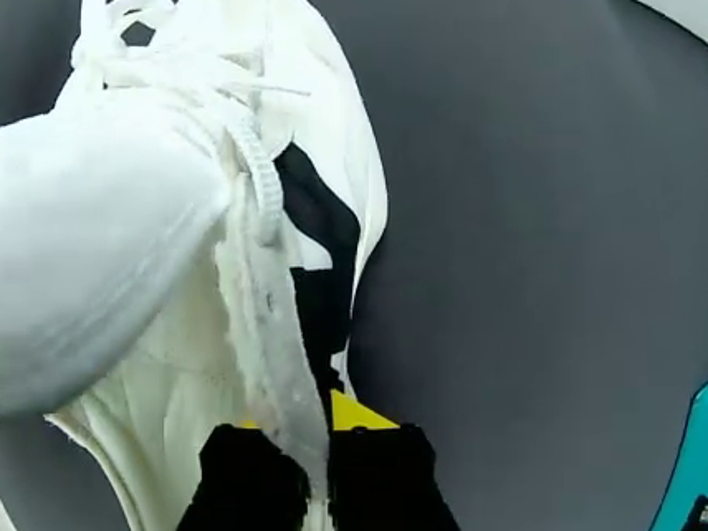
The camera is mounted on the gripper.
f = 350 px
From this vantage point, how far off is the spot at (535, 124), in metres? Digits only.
0.179
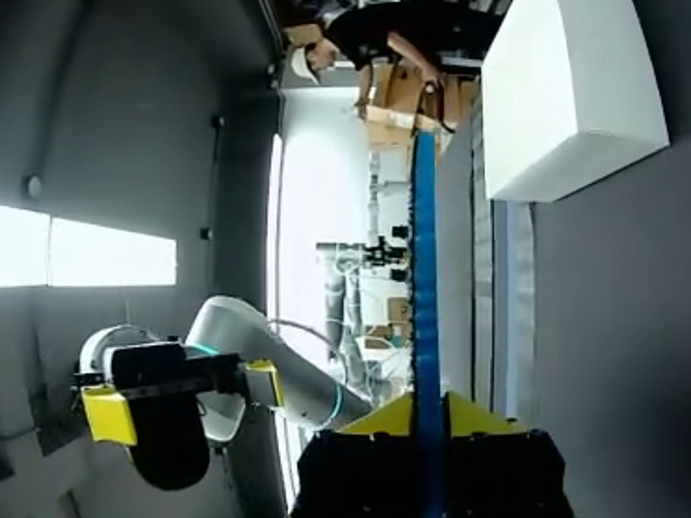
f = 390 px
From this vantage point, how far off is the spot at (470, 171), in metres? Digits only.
1.422
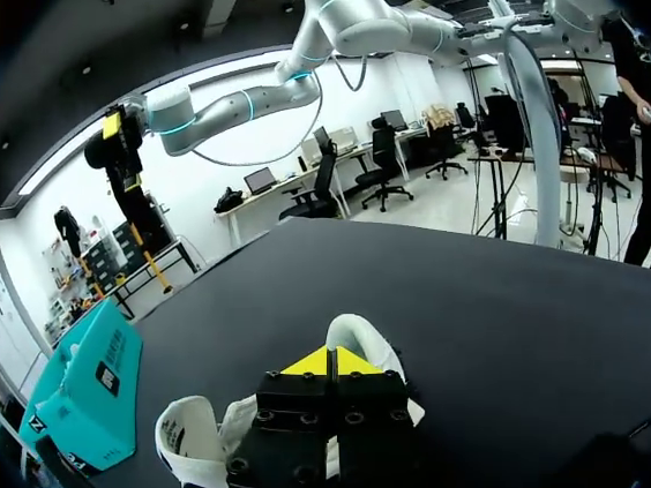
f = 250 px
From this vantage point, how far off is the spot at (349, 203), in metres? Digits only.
3.694
